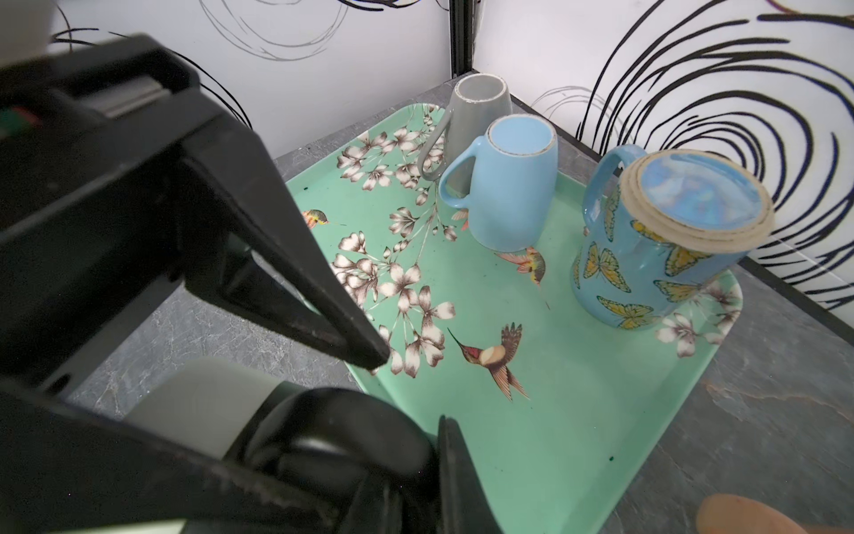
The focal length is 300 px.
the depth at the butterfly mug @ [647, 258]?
7.7 inches
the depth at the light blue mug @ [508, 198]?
10.5 inches
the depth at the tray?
9.2 inches
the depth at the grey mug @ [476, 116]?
11.7 inches
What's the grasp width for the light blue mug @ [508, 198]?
4.5 inches
